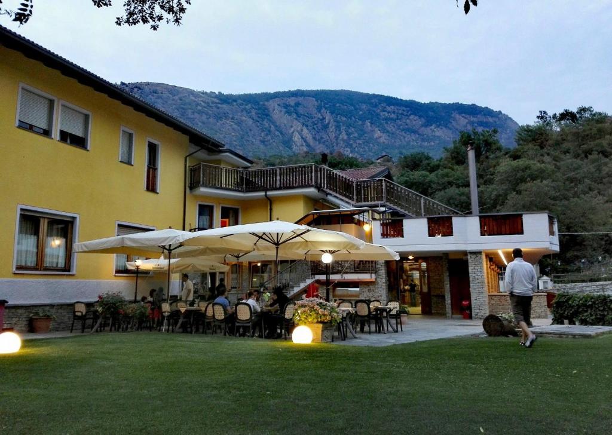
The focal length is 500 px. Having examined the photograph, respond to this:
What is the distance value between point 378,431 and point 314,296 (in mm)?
11515

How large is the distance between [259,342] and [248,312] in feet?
4.60

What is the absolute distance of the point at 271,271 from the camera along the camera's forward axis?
20766mm

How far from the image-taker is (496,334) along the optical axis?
34.5 ft

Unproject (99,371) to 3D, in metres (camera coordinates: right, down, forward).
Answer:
(-2.41, 1.80, 5.77)

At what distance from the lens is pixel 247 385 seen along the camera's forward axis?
5062 mm

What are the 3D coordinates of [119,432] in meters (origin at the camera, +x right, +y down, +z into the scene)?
(-1.32, 1.52, 3.50)

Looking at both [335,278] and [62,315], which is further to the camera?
[335,278]

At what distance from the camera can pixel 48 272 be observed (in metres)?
13.6

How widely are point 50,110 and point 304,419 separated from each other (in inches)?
536

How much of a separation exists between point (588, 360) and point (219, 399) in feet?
16.6

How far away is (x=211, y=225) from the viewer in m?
21.8

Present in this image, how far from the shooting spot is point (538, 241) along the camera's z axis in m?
18.4

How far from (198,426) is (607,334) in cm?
946

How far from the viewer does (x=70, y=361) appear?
6.51 metres

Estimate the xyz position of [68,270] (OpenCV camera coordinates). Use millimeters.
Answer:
(-6927, 1542, 14438)

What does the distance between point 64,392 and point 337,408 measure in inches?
103

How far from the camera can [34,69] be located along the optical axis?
1361 cm

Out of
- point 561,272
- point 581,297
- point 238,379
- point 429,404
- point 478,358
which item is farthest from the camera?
point 561,272

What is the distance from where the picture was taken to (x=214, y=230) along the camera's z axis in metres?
11.0

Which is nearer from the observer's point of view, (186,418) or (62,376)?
(186,418)

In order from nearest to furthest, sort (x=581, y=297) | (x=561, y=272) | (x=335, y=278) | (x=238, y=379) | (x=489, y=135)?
(x=238, y=379)
(x=581, y=297)
(x=335, y=278)
(x=561, y=272)
(x=489, y=135)

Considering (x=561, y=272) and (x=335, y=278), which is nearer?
(x=335, y=278)
